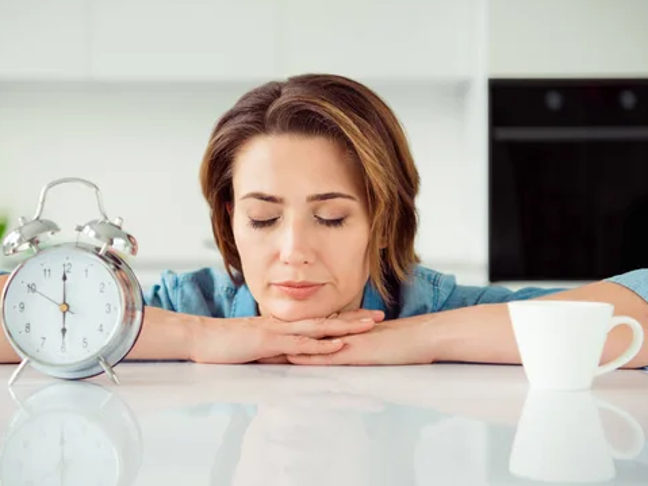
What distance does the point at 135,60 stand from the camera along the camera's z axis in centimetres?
344

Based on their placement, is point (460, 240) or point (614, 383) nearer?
point (614, 383)

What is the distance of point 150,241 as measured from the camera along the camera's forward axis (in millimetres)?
3824

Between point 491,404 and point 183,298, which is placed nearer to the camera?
point 491,404

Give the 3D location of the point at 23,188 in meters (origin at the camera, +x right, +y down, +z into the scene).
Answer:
(-1.35, -0.24, 3.80)

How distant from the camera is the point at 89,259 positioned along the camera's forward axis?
101 cm

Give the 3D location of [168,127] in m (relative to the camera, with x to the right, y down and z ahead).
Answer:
(-0.70, -0.52, 3.84)

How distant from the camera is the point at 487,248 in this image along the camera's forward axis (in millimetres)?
3287

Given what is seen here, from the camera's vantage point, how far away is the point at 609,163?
129 inches

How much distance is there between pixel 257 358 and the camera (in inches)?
46.2

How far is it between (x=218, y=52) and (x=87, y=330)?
2594 millimetres

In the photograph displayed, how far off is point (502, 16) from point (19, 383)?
2.71m

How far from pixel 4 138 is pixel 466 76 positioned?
2043 mm

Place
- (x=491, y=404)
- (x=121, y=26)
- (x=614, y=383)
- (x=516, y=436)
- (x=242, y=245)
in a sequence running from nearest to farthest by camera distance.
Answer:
1. (x=516, y=436)
2. (x=491, y=404)
3. (x=614, y=383)
4. (x=242, y=245)
5. (x=121, y=26)

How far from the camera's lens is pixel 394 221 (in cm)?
140

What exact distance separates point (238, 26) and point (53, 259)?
2.57 meters

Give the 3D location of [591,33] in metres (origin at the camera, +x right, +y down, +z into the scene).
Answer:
(1.02, -0.80, 3.30)

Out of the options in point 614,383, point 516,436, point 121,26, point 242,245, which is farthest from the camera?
point 121,26

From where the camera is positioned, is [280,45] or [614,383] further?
[280,45]

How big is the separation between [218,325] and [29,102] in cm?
294

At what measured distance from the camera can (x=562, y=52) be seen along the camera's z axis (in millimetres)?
3293

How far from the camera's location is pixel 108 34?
342 cm

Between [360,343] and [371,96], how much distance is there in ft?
1.42
